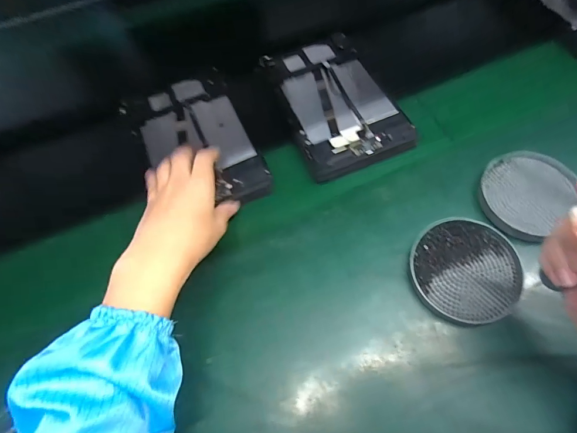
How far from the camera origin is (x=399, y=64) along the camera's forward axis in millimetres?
860

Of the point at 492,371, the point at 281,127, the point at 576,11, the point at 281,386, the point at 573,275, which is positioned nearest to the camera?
the point at 573,275

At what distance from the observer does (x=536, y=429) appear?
28.0cm

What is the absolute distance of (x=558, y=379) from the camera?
280 millimetres

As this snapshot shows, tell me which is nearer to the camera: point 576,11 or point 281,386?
point 281,386

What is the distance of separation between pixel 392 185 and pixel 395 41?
0.629 meters

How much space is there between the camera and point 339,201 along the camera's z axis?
41.6 cm

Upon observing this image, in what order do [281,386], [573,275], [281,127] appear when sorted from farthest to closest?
[281,127], [281,386], [573,275]

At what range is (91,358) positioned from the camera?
0.769 feet

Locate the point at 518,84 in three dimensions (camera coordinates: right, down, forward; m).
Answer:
(0.362, -0.208, 0.482)

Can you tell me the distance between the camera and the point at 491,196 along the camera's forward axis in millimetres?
374

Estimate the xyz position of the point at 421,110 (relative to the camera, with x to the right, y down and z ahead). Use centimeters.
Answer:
(20.2, -16.0, 47.9)

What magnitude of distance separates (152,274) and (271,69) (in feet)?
1.237

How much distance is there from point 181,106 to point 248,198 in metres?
0.199

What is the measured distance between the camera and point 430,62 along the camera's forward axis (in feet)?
2.561

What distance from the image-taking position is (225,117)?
491mm

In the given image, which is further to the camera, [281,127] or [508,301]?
[281,127]

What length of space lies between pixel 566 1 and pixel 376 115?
44.5 centimetres

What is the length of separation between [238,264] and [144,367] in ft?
0.528

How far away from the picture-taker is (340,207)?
0.415 m

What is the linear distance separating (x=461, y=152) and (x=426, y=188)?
0.078 metres

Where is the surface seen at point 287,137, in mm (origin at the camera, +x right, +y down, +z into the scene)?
(0, -109, 457)

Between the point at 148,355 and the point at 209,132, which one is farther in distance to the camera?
the point at 209,132
